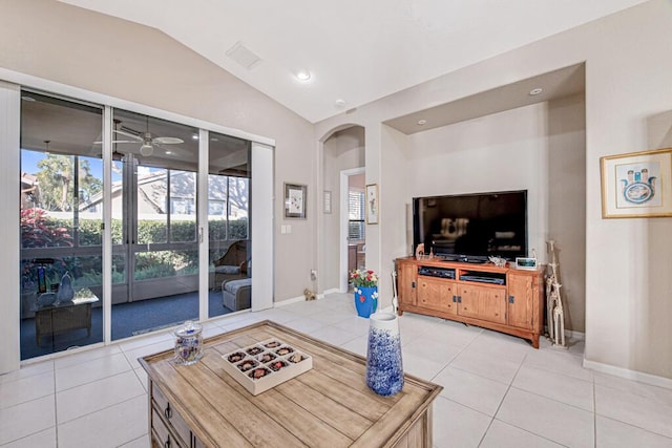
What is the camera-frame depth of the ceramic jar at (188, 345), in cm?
149.2
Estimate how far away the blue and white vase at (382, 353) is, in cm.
117.7
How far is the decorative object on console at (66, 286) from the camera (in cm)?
273.8
